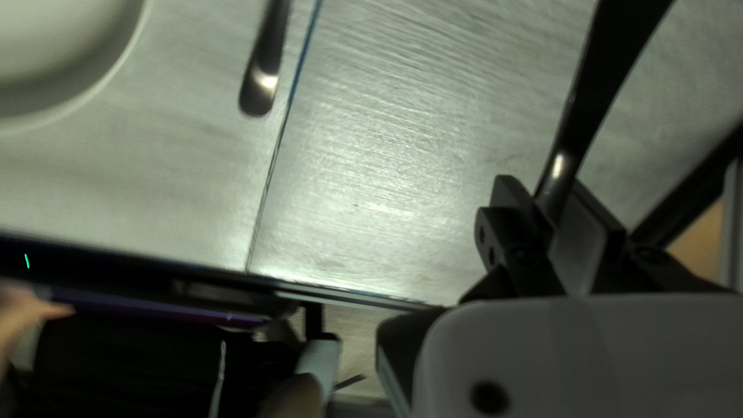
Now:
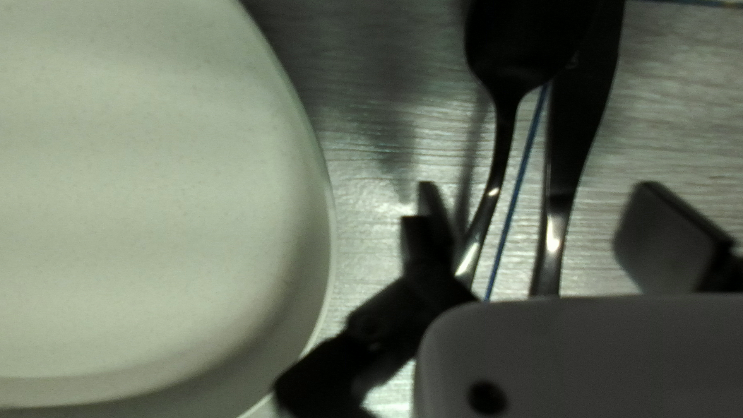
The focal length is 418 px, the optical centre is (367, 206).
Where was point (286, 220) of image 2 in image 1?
out of view
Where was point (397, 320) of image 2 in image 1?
on the gripper
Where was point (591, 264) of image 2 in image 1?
[377, 66]
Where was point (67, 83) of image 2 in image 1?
out of view
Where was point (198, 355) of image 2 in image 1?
[32, 58]
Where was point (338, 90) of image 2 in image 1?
out of view
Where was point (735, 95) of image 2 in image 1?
out of view
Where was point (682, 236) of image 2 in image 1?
on the gripper
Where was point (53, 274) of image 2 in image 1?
out of view
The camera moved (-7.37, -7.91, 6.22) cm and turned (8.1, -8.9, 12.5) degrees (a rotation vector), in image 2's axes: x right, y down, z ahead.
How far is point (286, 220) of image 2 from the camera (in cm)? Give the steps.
Match in image 1: out of view, so can't triangulate
Depth by eye ≈ 16.4 cm
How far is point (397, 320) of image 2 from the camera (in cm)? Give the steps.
Match in image 1: it moves with the camera, so can't triangulate
Depth by eye ≈ 10.5 cm
